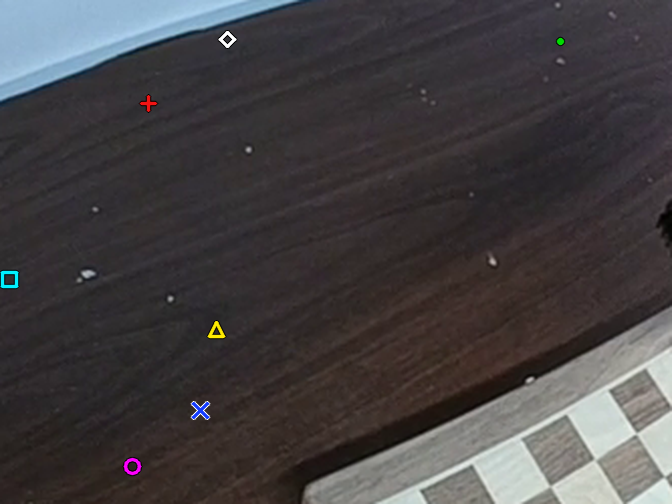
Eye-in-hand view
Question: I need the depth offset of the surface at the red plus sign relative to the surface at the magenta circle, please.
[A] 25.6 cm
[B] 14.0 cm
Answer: B

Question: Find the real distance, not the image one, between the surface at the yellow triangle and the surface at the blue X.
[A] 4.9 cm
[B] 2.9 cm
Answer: A

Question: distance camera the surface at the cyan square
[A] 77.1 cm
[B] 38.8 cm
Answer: B

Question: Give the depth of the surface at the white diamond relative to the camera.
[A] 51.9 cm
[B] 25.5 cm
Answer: A

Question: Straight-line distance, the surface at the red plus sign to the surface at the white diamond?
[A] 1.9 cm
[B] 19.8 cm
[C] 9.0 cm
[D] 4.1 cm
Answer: C

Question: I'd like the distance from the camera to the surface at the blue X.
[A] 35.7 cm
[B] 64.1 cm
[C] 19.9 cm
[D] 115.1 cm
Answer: A

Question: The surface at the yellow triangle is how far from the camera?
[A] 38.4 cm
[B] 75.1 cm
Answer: A

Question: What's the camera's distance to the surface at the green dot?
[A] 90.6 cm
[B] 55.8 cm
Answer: B

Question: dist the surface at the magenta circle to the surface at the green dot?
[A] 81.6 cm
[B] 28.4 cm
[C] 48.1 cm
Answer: C

